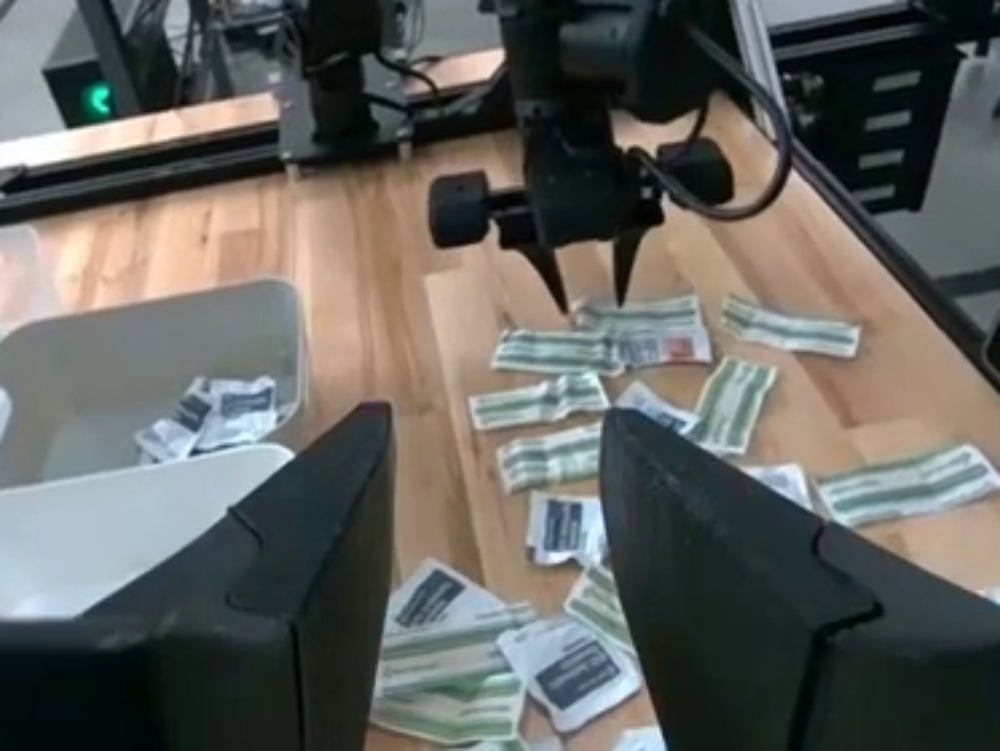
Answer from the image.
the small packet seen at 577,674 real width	4 centimetres
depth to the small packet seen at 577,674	40 centimetres
